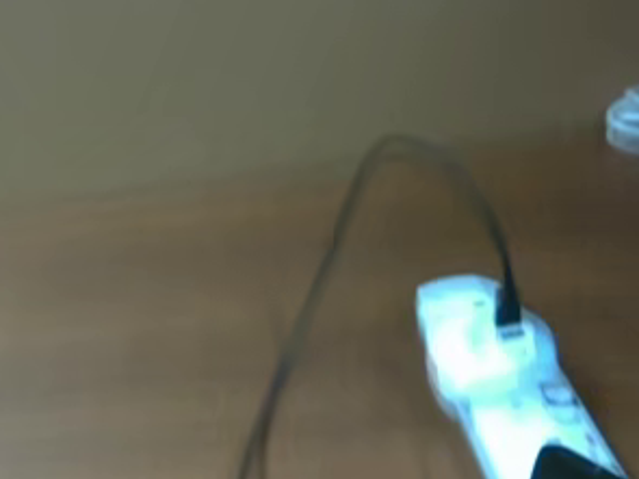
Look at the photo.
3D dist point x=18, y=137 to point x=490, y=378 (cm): 44.1
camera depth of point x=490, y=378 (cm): 42.1
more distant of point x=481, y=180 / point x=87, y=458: point x=481, y=180
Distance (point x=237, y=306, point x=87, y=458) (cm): 16.3
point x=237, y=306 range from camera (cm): 55.1
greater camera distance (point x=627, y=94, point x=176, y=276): point x=627, y=94
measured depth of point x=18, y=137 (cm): 59.9
